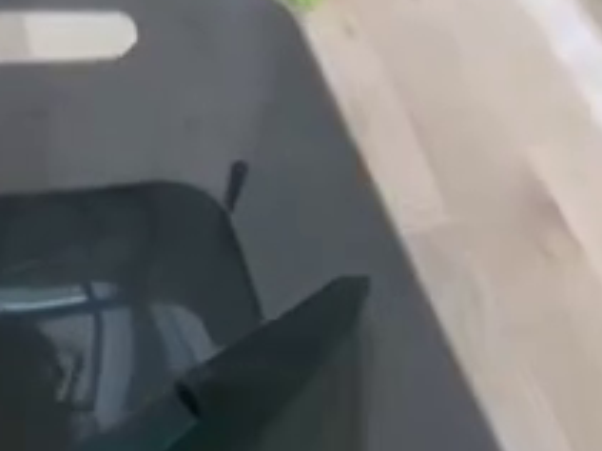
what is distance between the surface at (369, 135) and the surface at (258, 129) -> ~86mm.
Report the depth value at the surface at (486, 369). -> ~313mm.
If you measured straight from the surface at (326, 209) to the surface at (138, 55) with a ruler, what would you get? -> ~79mm.
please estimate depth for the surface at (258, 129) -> ~298mm.
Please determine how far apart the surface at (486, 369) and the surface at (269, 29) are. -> ~133mm.
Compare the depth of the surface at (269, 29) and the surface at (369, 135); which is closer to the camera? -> The surface at (269, 29).
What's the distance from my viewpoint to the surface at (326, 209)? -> ~259mm.
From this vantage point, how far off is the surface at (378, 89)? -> ~393mm.
